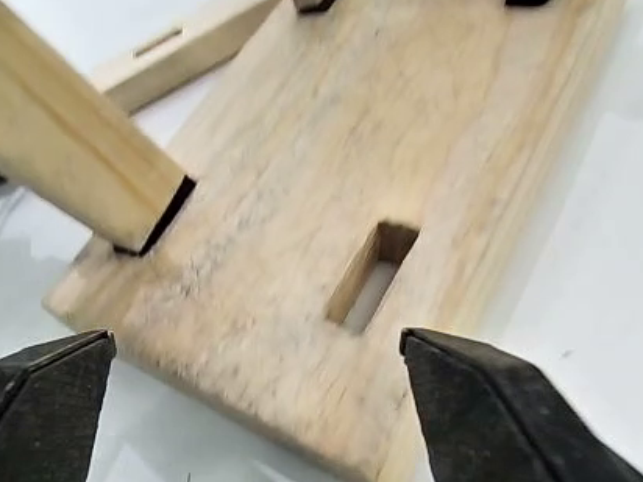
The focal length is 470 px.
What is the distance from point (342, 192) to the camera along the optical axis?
157mm

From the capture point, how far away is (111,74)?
28.1 cm

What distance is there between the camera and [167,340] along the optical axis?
13.8cm

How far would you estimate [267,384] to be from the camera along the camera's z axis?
4.78 inches

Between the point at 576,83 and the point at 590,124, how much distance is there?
0.076ft

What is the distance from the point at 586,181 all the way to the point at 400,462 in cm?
11.0

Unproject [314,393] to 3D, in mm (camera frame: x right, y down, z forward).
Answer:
(-2, 39, 117)

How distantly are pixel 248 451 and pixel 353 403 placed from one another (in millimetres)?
42

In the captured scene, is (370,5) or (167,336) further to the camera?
(370,5)

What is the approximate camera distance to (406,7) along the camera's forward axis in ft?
0.687

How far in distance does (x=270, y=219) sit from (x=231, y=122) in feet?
0.197

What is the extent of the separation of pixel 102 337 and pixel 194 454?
0.210 feet

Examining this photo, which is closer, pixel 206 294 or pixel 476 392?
pixel 476 392

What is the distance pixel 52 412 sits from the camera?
6.8 cm

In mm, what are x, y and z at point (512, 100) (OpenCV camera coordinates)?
(57, -41, 162)

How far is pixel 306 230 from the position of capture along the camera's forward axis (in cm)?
15.1

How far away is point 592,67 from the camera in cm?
17.3

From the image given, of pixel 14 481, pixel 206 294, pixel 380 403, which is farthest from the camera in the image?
pixel 206 294

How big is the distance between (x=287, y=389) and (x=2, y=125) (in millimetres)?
106

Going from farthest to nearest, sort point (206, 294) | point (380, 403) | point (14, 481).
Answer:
1. point (206, 294)
2. point (380, 403)
3. point (14, 481)

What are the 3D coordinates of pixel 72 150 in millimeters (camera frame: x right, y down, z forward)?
(-75, -28, 141)

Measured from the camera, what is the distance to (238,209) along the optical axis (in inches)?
6.51

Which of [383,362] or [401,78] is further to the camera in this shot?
[401,78]
